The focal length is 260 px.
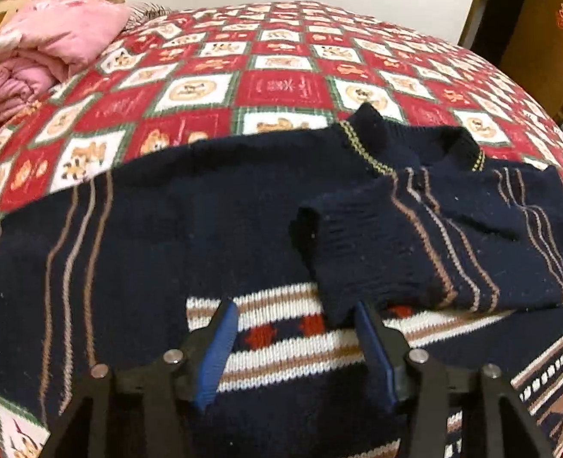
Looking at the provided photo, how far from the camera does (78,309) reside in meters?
0.111

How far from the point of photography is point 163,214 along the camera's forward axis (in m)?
0.150

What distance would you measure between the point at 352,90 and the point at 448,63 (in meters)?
0.513

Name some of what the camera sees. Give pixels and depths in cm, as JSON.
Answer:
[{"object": "collar", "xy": [414, 148], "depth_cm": 20.9}, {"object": "bed", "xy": [285, 87], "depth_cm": 26.3}, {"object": "dark navy knitted sweater", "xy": [198, 221], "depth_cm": 14.9}]

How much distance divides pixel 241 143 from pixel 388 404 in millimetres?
175

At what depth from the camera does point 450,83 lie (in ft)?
1.256

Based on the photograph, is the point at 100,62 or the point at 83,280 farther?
the point at 100,62

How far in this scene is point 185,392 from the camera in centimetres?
6.2

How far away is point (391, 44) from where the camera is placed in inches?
19.44

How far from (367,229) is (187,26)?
0.704 meters

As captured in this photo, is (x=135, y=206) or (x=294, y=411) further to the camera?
(x=135, y=206)

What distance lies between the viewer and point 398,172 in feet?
0.574

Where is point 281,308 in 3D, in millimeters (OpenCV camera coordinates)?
(0, 38, 124)

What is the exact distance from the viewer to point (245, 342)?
11.3 cm

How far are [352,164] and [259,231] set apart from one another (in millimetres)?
89

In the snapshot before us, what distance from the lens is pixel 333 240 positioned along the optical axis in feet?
0.466

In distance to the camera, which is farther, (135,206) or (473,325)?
(135,206)

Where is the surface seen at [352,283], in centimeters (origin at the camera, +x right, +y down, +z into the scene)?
(3.6, 2.8, 12.8)
